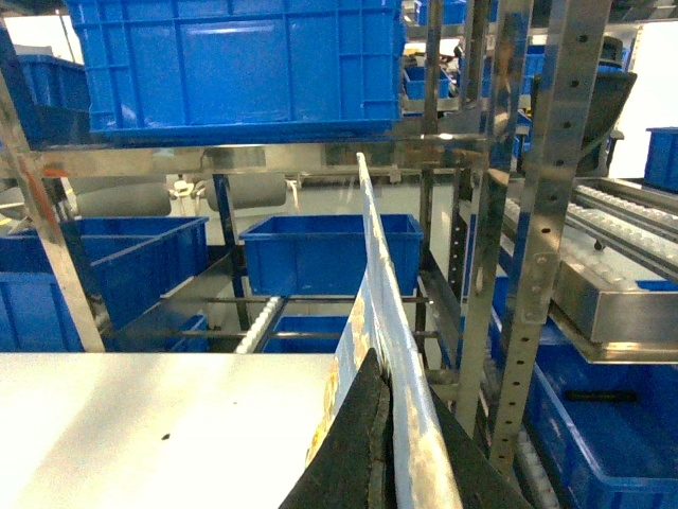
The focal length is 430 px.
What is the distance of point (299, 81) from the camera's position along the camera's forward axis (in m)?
0.52

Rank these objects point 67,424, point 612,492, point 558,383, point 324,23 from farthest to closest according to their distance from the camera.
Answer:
point 558,383, point 612,492, point 67,424, point 324,23

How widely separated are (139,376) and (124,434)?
11.5 centimetres

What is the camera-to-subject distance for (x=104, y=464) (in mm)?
533

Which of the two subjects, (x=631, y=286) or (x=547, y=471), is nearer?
(x=631, y=286)

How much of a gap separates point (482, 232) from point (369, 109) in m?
0.23

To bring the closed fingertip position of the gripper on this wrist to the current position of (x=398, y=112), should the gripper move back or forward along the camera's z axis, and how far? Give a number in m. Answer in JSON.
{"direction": "forward", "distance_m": 0.436}

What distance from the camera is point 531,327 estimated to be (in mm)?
692

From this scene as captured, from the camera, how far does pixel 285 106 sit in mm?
529

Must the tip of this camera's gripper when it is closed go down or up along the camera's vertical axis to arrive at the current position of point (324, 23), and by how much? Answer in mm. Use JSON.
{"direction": "up", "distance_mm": 307}

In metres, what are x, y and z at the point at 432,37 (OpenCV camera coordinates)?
(0.208, -0.555, 1.041)

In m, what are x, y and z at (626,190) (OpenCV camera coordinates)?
(0.780, -0.206, 1.189)

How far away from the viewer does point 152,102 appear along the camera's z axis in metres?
0.54

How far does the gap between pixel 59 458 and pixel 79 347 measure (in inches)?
12.13

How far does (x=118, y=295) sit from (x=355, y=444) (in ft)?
3.21

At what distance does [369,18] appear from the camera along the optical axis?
49.9 centimetres

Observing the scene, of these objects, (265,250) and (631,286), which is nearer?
(631,286)

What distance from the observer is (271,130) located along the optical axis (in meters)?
0.55

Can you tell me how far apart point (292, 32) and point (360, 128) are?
13.9 centimetres

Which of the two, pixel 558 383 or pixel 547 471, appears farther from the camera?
pixel 558 383

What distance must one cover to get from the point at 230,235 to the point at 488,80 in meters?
1.04

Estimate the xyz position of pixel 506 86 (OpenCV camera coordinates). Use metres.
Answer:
(0.190, -0.213, 0.509)

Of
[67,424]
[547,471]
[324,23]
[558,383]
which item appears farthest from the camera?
[558,383]

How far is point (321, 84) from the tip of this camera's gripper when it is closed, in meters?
0.49

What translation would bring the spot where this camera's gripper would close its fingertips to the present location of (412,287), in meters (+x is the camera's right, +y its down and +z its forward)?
(0.158, 0.040, 1.000)

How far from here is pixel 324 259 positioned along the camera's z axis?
3.579 feet

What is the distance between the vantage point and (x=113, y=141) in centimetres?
60.3
